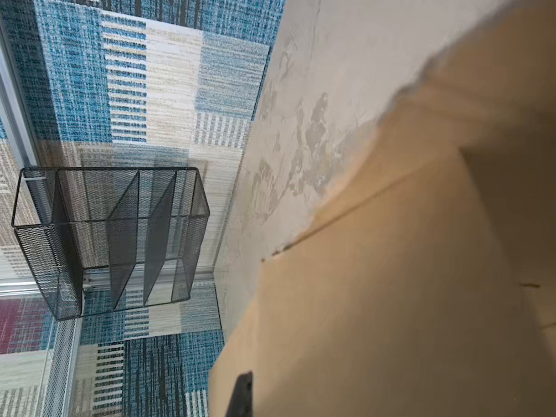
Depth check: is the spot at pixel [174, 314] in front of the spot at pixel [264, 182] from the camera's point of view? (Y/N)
N.
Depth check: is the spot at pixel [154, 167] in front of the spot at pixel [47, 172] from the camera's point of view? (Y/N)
N.
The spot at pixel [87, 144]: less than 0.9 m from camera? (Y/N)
Y.
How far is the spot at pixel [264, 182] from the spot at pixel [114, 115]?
0.292 m.
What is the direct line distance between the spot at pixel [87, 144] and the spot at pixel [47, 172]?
0.082 m.
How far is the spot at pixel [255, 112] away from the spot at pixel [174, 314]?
0.582 m.
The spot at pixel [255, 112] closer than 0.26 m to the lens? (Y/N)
N.
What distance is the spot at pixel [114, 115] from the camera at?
0.531 m.
